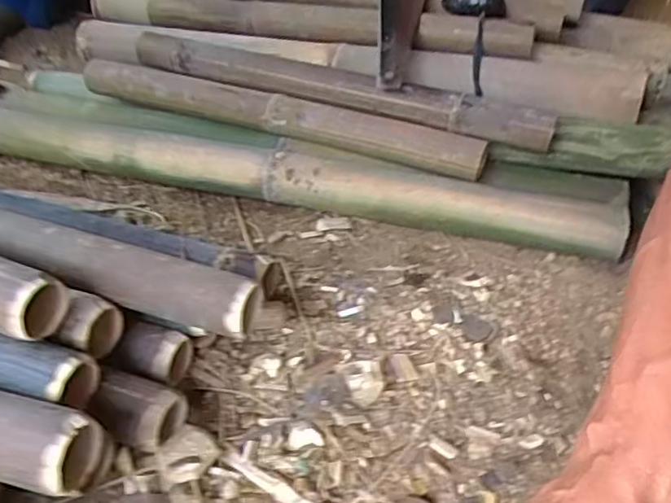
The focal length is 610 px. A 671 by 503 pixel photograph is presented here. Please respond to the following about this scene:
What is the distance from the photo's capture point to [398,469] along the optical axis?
54.5cm

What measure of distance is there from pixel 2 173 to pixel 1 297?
56.2cm

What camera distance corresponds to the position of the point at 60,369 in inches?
18.87

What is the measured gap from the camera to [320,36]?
3.204ft

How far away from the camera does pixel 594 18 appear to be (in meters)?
1.047

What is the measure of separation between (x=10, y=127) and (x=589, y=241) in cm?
87.2

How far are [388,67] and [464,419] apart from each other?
50.7 centimetres

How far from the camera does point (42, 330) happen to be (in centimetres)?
51.2

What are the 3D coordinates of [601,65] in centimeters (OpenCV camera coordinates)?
(39.7, -27.8, 89.6)

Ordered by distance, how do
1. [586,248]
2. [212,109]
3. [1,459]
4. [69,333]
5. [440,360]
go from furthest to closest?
[212,109]
[586,248]
[440,360]
[69,333]
[1,459]

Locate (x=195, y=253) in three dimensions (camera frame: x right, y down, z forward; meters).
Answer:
(-0.163, 0.002, 0.719)

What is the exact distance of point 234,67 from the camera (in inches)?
36.61

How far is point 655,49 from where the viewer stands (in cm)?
105.7

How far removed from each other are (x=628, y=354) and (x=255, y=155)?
671 millimetres

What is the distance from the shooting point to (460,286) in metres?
0.781

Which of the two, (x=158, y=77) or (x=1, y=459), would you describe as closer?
(x=1, y=459)

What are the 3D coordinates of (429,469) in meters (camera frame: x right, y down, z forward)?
(0.085, 0.197, 0.549)

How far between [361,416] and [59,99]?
2.511 feet

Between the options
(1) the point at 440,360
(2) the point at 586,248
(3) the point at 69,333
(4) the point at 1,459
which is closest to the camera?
(4) the point at 1,459

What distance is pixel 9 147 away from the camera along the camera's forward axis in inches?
37.96

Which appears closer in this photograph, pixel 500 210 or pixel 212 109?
pixel 500 210

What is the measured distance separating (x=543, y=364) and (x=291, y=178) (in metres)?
0.421
